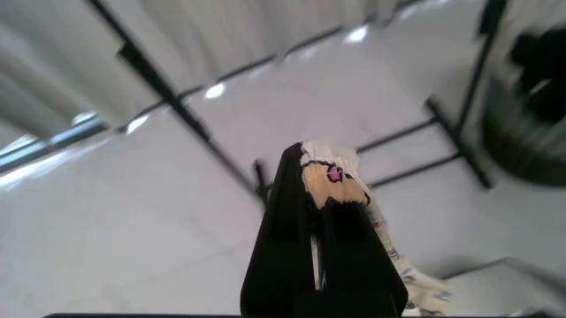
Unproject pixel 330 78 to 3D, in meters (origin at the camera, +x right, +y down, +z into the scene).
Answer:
(0.225, -0.387, 1.344)

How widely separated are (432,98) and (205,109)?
1047mm

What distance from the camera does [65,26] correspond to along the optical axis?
3.802 feet

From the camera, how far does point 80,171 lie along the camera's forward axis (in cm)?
147.1

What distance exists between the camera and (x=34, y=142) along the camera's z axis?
159.1 cm

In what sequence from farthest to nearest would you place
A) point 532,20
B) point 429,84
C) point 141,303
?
point 429,84, point 141,303, point 532,20

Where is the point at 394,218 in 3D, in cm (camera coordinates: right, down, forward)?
(37.3, 19.3, 94.8)

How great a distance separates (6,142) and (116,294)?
1.166m

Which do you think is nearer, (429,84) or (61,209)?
(429,84)

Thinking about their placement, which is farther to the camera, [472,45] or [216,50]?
[216,50]

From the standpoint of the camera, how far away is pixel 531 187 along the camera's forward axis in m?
0.886

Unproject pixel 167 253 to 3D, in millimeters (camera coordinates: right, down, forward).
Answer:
(-447, 362, 1112)

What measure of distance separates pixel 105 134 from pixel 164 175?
0.537m

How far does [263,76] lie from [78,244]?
3.799 ft

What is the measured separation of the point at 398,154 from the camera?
106.1cm

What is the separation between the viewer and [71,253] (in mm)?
1231

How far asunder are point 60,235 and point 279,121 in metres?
1.128

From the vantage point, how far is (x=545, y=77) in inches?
21.83

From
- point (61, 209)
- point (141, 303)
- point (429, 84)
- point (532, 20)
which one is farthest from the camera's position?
point (61, 209)

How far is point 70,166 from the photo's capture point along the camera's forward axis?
4.961ft

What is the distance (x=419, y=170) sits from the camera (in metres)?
1.004

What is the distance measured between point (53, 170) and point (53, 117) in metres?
0.293

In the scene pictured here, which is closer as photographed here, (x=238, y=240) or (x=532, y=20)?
(x=532, y=20)
